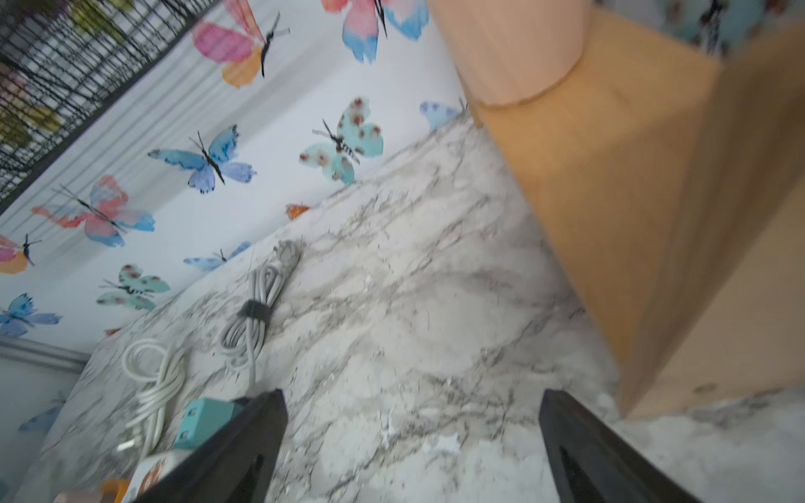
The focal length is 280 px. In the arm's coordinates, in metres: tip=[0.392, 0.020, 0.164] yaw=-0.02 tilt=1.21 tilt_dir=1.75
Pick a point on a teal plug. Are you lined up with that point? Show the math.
Teal plug: at (208, 414)
Going straight down, the gripper lands at: (506, 460)
Offset right in the picture ≈ -0.258 m
Offset up in the picture ≈ 0.036 m
Picture right, in the arm's axes = (cos(yaw), sin(yaw)) = (cos(-0.02), sin(-0.02)) = (1.000, -0.020)
Picture up, in the arm's axes = (-sin(yaw), cos(yaw)) = (0.020, 1.000)
Move = offset right · picture right + offset up · picture up = -0.258 · (1.000, -0.020) + 0.036 · (0.020, 1.000) = (-0.257, 0.041) m
New position = tip + move = (0.392, 0.020) + (-0.257, 0.041) = (0.135, 0.061) m
Distance to move = √((-0.257)² + 0.041²) = 0.260 m
Lined up (within 0.02 m)? 0.260 ≥ 0.02, so no
